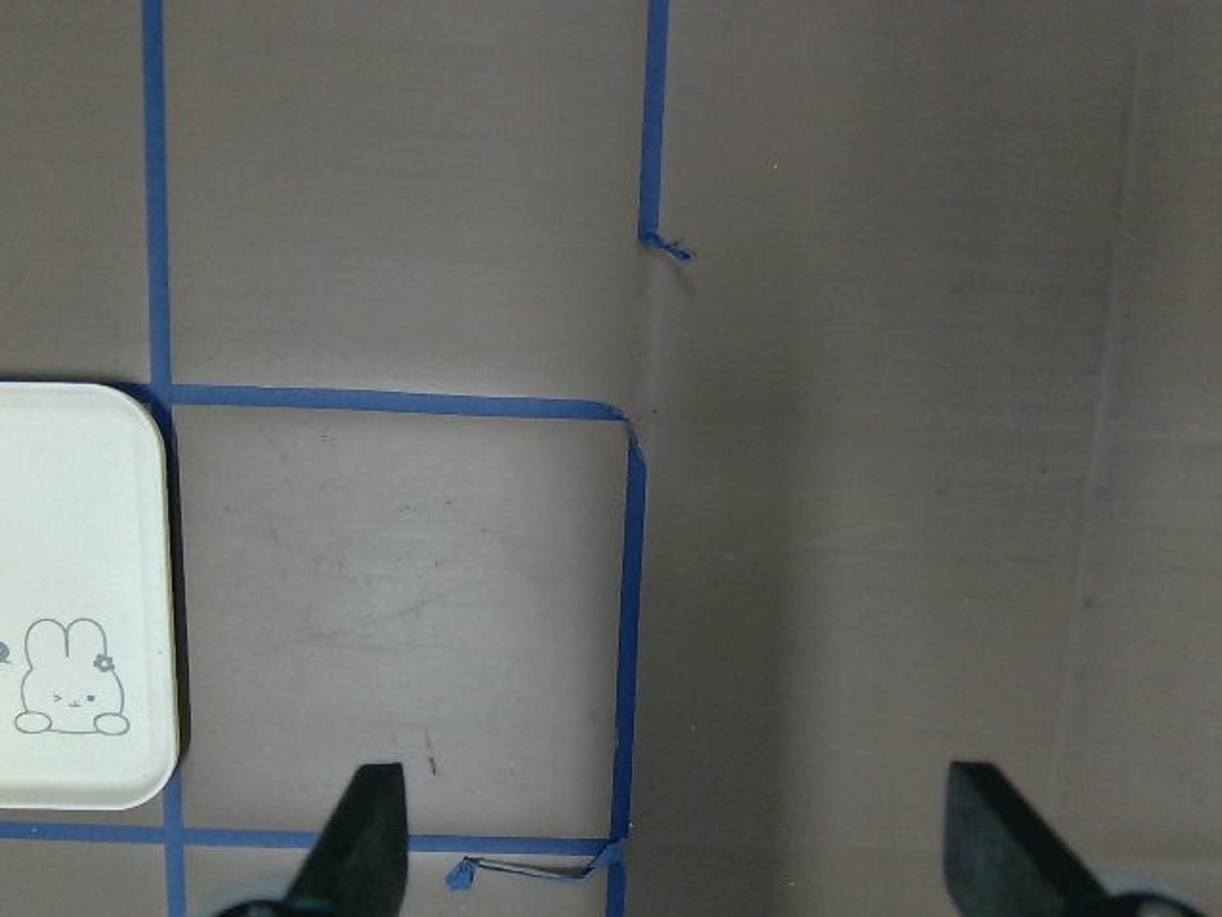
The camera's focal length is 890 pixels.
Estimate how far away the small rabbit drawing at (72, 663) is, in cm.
49.4
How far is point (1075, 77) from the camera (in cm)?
43.7
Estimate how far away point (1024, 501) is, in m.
0.466
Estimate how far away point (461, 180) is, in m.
0.434
